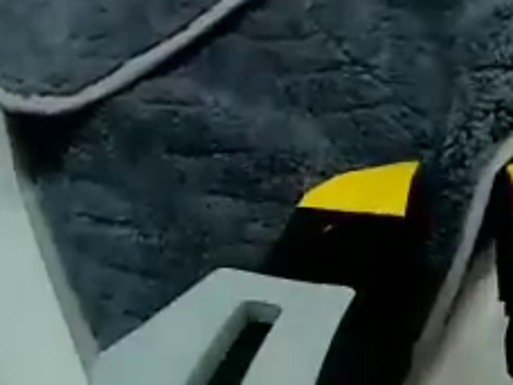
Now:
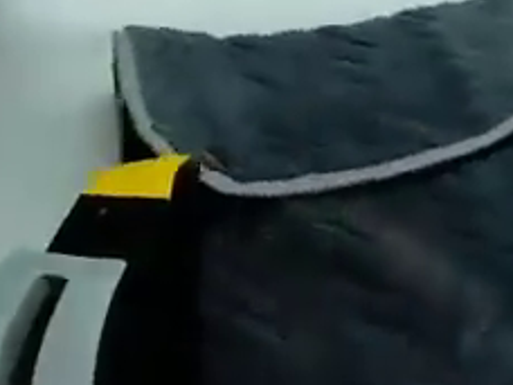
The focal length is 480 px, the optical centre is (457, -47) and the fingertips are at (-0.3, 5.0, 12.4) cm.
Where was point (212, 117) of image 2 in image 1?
[43, 46]
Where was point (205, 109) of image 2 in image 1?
[37, 42]
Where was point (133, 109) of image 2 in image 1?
out of view
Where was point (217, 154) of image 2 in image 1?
[49, 80]
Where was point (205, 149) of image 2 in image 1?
[38, 80]
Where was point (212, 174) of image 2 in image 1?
[43, 100]
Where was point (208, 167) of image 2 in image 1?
[39, 95]
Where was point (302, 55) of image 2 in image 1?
out of view
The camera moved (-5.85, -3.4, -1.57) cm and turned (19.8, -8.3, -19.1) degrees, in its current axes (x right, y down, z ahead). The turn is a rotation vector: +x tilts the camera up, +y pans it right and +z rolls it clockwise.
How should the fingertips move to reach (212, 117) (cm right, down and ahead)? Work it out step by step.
Match in image 1: (43, 46)
Lens distortion: too large to triangulate
Estimated depth ~ 17.3 cm
Right of the camera ~ -10.2 cm
Down from the camera ~ 6.8 cm
Offset = (right, down, depth) - fingertips = (-10.2, 6.8, 17.3) - (-0.3, 5.0, 12.4) = (-9.9, 1.8, 4.9) cm
Would the fingertips close on that exact spot? no
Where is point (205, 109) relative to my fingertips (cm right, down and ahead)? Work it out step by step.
Match in image 1: (37, 42)
Lens distortion: too large to triangulate
Estimated depth ~ 17.5 cm
Right of the camera ~ -10.6 cm
Down from the camera ~ 6.6 cm
Offset = (right, down, depth) - fingertips = (-10.6, 6.6, 17.5) - (-0.3, 5.0, 12.4) = (-10.3, 1.6, 5.1) cm
Would the fingertips close on that exact spot? no
